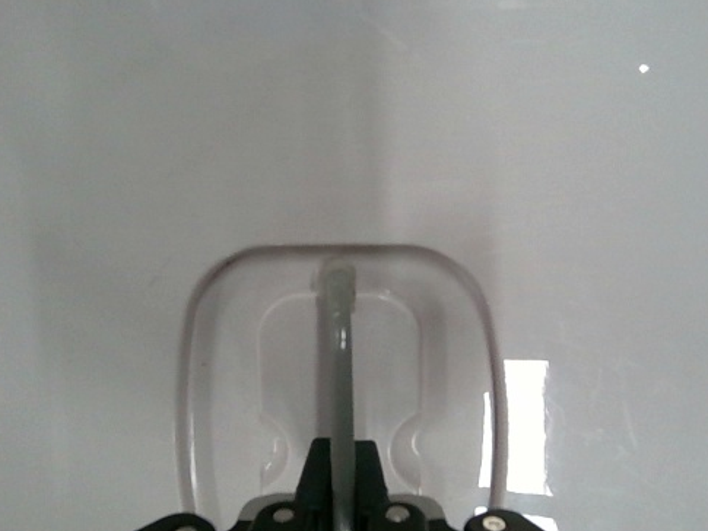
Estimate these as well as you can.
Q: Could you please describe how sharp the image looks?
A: Somewhat soft and grainy
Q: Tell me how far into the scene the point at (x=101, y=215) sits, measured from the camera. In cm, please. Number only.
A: 16.5
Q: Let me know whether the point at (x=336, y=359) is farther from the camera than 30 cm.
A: No.
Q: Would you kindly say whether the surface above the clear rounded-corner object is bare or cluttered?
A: Bare, with nothing on it
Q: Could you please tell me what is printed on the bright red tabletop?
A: The surface is not red but a plain, glossy whitish grey, and no print is visible on it.
